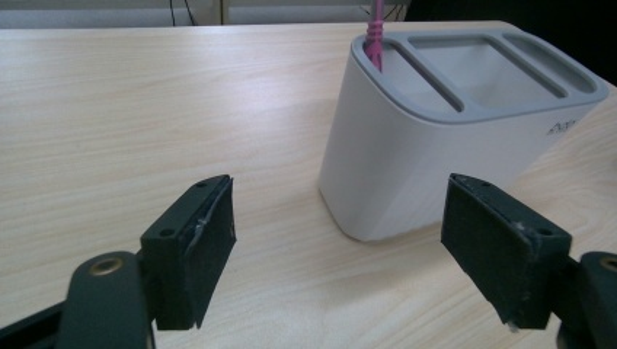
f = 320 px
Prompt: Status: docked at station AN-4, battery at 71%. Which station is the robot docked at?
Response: The robot is docked at station AN-4.

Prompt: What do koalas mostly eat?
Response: Koalas mostly eat eucalyptus leaves.

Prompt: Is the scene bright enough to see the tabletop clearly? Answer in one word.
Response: Yes

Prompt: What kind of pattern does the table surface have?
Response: Light wood grain

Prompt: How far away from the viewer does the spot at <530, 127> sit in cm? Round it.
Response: 16 cm.

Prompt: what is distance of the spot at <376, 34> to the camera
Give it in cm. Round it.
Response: 16 cm.

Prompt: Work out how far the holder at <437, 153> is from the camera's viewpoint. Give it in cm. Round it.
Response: 15 cm.

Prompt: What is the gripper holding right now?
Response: Nothing, it's empty

